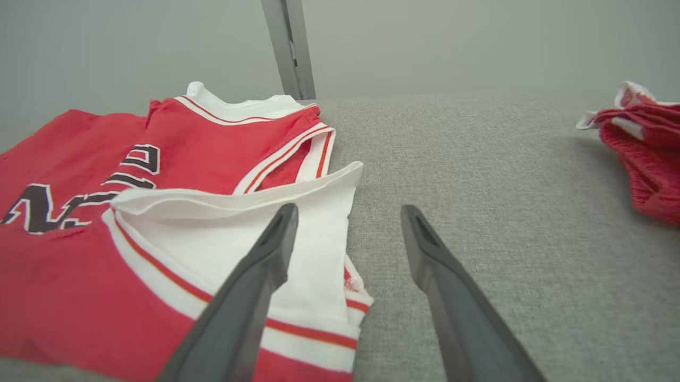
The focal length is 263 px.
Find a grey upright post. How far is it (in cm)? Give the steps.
Pixel: (285, 48)
Endpoints: (273, 51), (308, 46)
Span in the image = sqrt((308 - 273)**2 + (51 - 46)**2) = 35 px
Actual span ~ 7.8 cm
Distance = focal length * actual span / span in the image = 263 * 7.8 / 35 = 58.6 cm
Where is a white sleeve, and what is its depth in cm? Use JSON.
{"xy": [239, 233], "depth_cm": 14.9}
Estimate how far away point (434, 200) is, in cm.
17.4
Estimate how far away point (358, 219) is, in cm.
16.6
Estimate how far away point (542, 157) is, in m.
0.199
